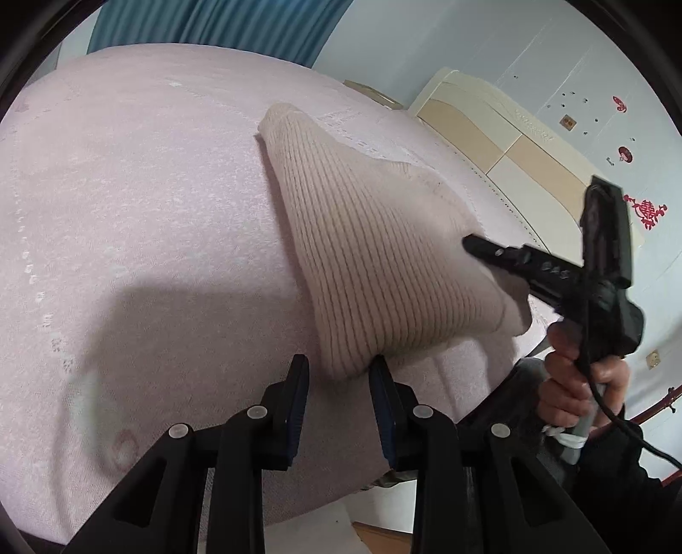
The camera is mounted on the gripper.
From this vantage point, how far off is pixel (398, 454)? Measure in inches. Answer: 2.6 inches.
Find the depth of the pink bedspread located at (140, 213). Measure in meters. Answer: 0.143 meters.
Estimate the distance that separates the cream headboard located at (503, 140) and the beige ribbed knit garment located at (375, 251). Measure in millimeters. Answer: 1573 millimeters.
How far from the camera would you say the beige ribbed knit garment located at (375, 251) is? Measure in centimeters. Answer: 14.7 centimeters.
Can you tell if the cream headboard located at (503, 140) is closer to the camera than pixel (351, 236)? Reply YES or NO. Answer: NO.
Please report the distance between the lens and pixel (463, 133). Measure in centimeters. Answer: 128.2 centimeters.
